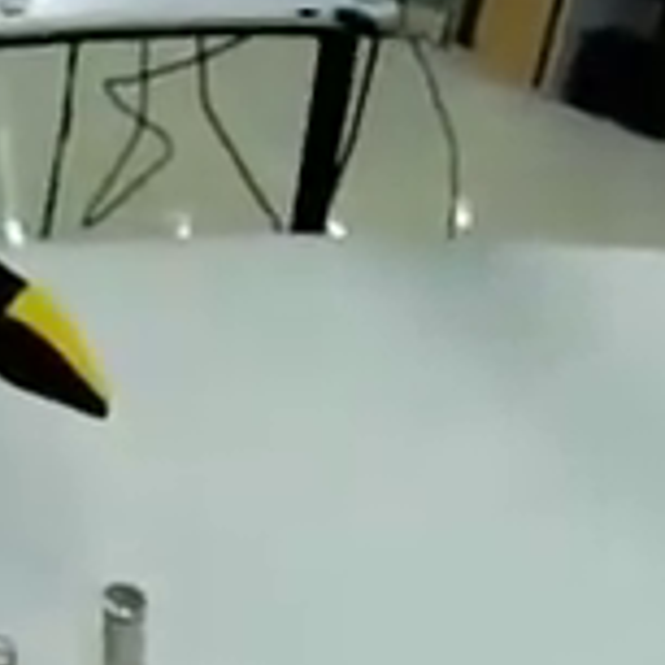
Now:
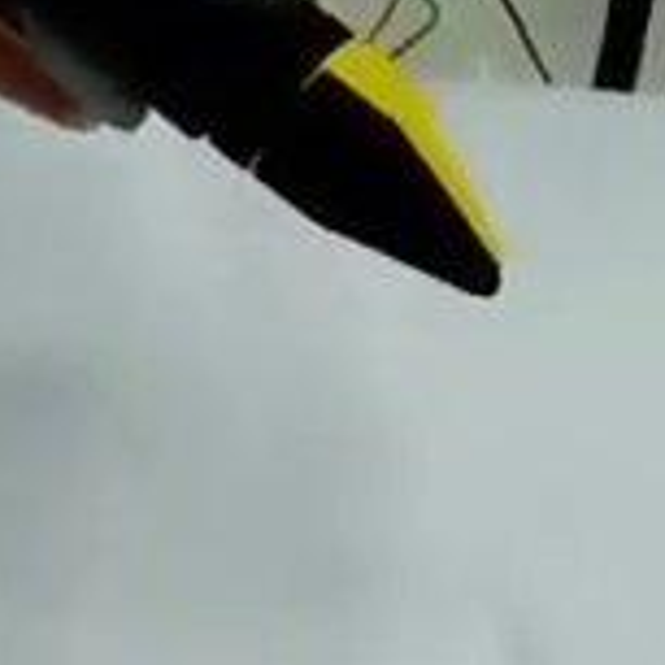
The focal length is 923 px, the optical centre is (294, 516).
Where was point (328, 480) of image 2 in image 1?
[8, 537]
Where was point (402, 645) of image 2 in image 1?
[41, 624]
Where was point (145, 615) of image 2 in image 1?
out of view
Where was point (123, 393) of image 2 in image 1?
out of view
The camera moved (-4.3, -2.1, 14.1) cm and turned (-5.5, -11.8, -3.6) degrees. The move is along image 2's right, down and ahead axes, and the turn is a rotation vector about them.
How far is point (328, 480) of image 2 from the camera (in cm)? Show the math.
Same point in image 1: (8, 537)
Lens distortion: too large to triangulate
Depth by eye ≈ 20.4 cm
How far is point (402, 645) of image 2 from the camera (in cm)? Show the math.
Same point in image 1: (41, 624)
Lens distortion: too large to triangulate
Depth by eye ≈ 17.3 cm
